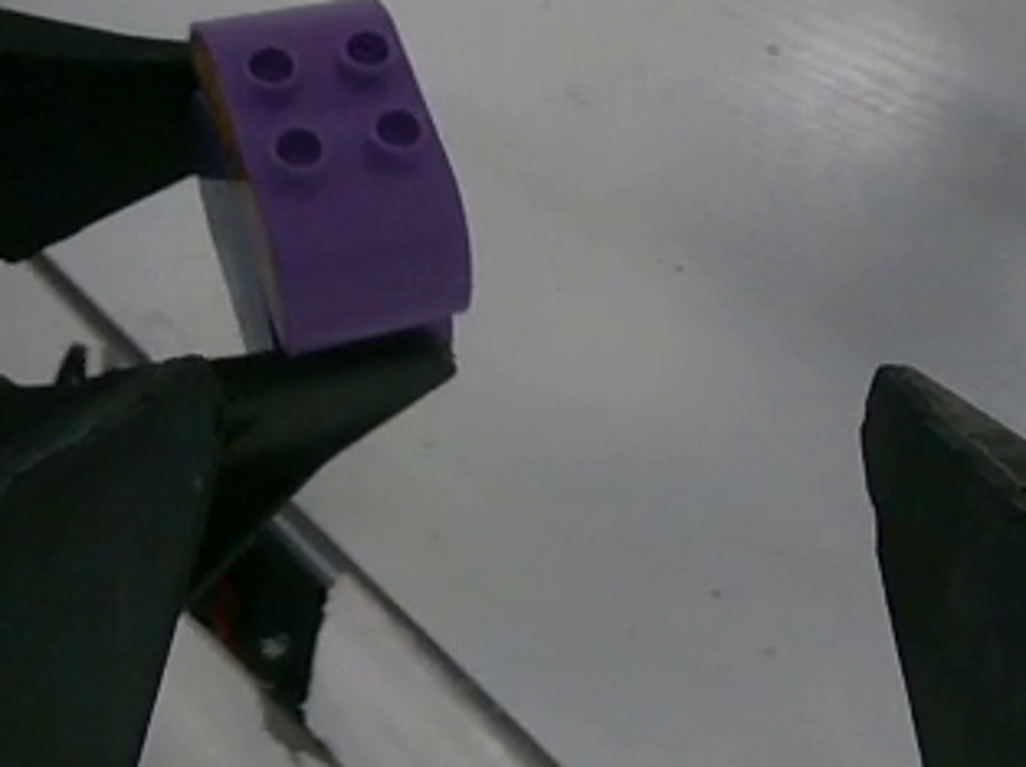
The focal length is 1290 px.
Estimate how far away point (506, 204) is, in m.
0.433
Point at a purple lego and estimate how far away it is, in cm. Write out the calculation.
Position in the image: (319, 119)
Opposite edges: (293, 11), (382, 334)
Size in pixels = sqrt((382 - 293)**2 + (334 - 11)**2) = 335 px
True size ~ 5.6 cm
Depth = focal length * true size / size in pixels = 1290 * 5.6 / 335 = 21.6 cm
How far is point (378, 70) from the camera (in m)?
0.209
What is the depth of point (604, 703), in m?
0.446
